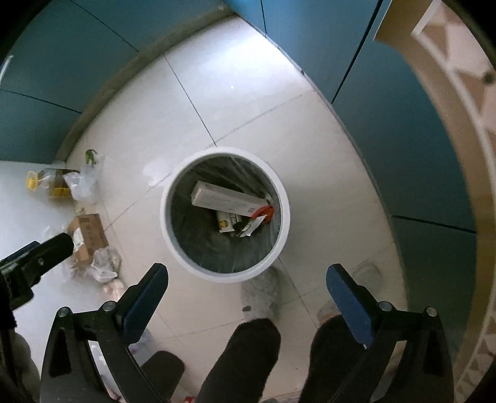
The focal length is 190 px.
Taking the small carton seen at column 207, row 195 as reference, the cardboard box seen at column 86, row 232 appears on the left side in the photo.
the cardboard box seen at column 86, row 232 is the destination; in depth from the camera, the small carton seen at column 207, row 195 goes farther
